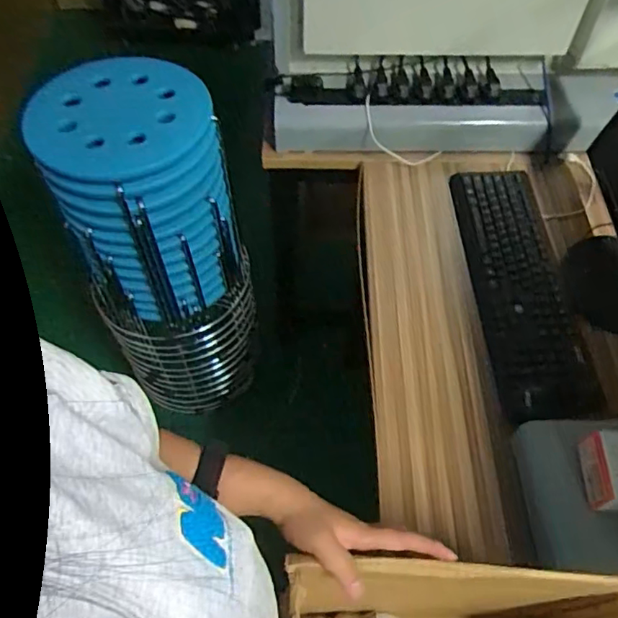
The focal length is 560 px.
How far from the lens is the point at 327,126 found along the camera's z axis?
1.114 m

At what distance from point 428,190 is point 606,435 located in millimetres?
558

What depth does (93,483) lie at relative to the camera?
0.269 metres

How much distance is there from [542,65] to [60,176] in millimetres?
927

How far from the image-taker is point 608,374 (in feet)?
2.706

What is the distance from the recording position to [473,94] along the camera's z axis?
109.4 cm

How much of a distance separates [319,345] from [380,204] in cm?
64.0

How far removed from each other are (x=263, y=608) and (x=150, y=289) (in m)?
0.928

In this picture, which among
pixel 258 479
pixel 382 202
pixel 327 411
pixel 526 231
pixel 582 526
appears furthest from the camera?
pixel 327 411

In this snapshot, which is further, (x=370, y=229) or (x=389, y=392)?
(x=370, y=229)

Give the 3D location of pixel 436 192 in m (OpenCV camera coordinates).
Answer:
(0.239, -0.219, 1.054)

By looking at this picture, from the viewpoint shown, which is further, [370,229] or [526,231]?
[370,229]

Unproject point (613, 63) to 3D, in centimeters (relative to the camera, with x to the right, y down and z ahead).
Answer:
(58.6, -47.2, 107.7)

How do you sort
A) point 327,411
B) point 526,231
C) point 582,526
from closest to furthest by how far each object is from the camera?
point 582,526
point 526,231
point 327,411

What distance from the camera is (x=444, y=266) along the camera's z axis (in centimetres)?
101.3

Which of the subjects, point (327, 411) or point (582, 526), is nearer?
point (582, 526)

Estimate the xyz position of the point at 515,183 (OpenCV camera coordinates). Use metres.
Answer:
(0.391, -0.238, 1.062)

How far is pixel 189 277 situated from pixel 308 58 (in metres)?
0.517

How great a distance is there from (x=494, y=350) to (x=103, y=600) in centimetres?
73.6

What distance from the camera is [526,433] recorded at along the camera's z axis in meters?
0.751

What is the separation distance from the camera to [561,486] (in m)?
0.721

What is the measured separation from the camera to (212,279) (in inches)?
50.14

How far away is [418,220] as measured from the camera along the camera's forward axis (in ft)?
3.493
